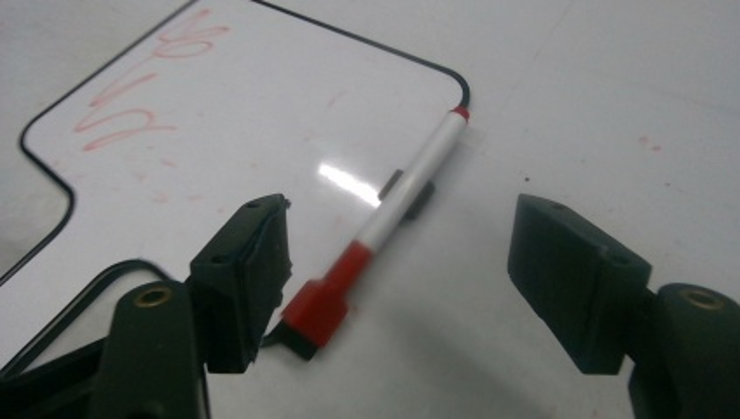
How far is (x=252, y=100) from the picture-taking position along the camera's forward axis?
199 mm

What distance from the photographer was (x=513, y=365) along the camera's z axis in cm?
12.8

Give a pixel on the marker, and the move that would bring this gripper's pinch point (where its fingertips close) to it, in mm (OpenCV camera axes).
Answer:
(384, 229), offset (-2, -1, 39)

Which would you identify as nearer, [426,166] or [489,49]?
[426,166]

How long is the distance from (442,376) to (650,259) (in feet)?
0.29

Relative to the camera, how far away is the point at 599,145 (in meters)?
0.17

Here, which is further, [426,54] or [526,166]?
[426,54]

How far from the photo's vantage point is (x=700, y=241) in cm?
14.0

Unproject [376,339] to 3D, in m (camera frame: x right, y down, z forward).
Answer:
(0.003, 0.047, 0.138)

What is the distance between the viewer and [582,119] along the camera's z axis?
173mm

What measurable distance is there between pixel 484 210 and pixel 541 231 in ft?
0.22

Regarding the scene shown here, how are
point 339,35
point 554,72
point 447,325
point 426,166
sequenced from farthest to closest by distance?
1. point 339,35
2. point 554,72
3. point 426,166
4. point 447,325

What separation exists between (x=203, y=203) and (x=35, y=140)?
0.12 m

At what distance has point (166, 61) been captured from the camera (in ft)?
0.74

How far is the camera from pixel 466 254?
0.15 metres

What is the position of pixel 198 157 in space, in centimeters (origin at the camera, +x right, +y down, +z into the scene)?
(-8.3, -2.6, 18.5)

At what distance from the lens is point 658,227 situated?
0.14 meters

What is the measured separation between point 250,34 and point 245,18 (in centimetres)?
1.8
